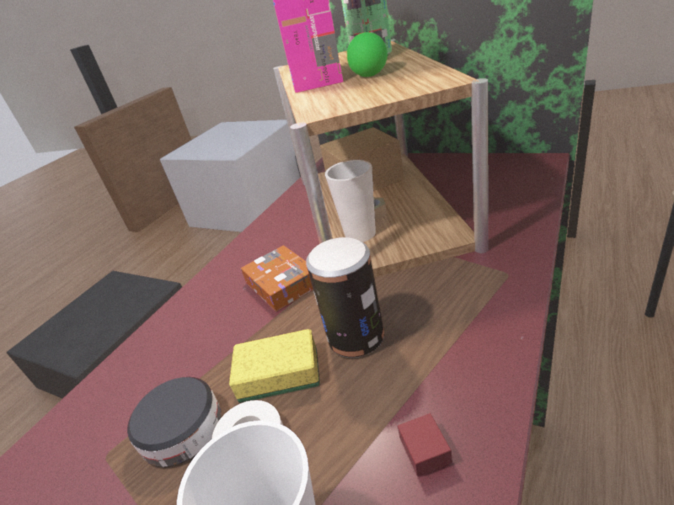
> Which object, the point at (329,250) or the box seen at (369,151), has more distance to the camera?
The box seen at (369,151), I'd say.
> How far off is the can seen at (346,296) from whoever took this picture? No need to be exact.
I'd say 44 centimeters.
> What is the direct line distance between the point at (320,227) and the point at (329,250)? No need to be exact.
Looks like 9 centimeters.
> How much distance separates the camera from the point at (399,137)? No need to be exact.
Somewhere near 88 centimeters.
> between the sponge seen at (275,366) and the point at (65,279) which is further from camera
That's the point at (65,279).
> From this vantage point, how far off is the point at (297,472)? No need to be exact.
33 centimeters.
> From this vantage point, how far off is the point at (366,141)? No need to be exact.
78 centimeters, roughly.
